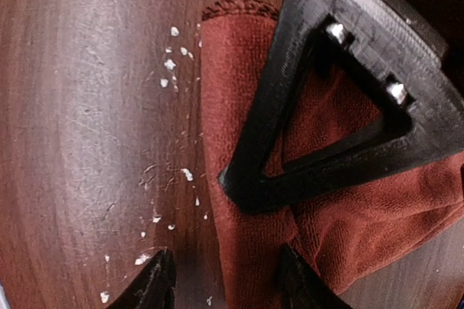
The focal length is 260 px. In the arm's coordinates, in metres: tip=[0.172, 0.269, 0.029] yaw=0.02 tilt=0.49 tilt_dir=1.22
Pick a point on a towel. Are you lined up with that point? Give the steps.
Towel: at (349, 232)
Where the gripper would land: (227, 262)
Offset right in the image ≈ 0.064 m
Offset up in the image ≈ 0.000 m
Image right, in the arm's axes = (cos(yaw), sin(yaw)) = (cos(0.02), sin(0.02)) = (1.000, 0.020)
Image up, in the arm's axes = (-sin(yaw), cos(yaw)) = (-0.020, 1.000)
Move = offset right · image right + offset up · image up = 0.064 · (1.000, 0.020) + 0.000 · (-0.020, 1.000) = (0.064, 0.001) m
Target = tip + move = (0.172, 0.269) + (0.064, 0.001) = (0.236, 0.270) m
Length of the move = √(0.064² + 0.001²) = 0.064 m
Lined up (within 0.02 m)? 0.064 ≥ 0.02, so no
